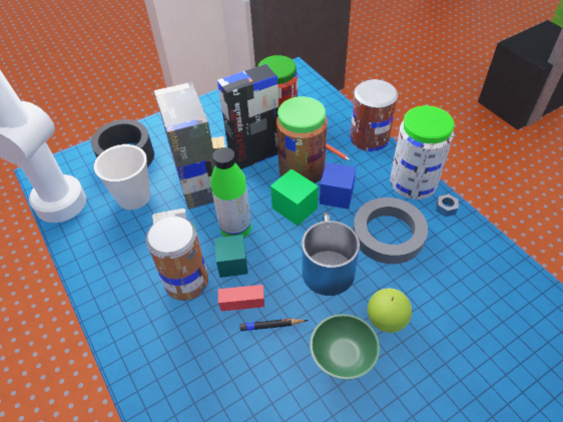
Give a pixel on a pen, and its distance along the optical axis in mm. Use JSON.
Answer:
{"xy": [269, 324], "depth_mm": 700}

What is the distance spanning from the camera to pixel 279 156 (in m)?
0.85

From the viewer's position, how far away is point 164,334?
27.81 inches

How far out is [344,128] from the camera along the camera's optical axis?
38.16 inches

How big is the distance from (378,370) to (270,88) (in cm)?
45.7

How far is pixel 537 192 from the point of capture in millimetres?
2044

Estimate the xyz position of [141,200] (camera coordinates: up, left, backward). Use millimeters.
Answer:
(17, 233, -847)

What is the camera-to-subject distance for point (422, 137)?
74.6 cm

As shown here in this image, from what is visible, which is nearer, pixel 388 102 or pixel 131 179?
pixel 131 179

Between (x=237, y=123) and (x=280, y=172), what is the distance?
0.12m

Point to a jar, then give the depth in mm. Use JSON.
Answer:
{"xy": [421, 151], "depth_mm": 762}

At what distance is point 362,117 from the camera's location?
2.860ft

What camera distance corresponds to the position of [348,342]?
0.69 m

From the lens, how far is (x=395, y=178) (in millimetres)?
841

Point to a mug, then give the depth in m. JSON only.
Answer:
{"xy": [329, 251], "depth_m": 0.783}

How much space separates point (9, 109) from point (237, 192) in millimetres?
327

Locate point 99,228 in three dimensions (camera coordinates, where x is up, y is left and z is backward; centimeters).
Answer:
(-2.8, 29.8, -83.2)

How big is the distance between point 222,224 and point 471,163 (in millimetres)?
1666

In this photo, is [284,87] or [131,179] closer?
[131,179]
